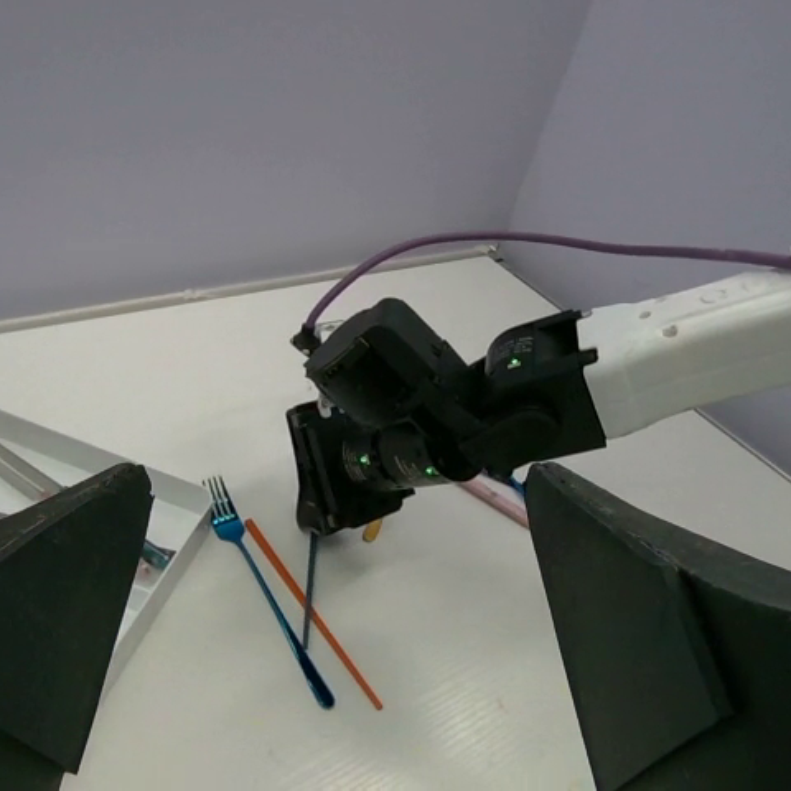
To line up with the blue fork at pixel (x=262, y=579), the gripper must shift left.
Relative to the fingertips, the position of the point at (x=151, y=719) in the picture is lower.
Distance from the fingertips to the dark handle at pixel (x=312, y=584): 39.0 centimeters.
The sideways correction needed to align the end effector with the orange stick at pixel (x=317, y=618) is 2.7 centimeters left.
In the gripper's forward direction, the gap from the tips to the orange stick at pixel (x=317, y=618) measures 10.3 centimeters.
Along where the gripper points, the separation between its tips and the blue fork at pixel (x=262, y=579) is 13.3 centimeters.
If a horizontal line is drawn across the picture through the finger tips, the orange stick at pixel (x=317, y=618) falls below it.
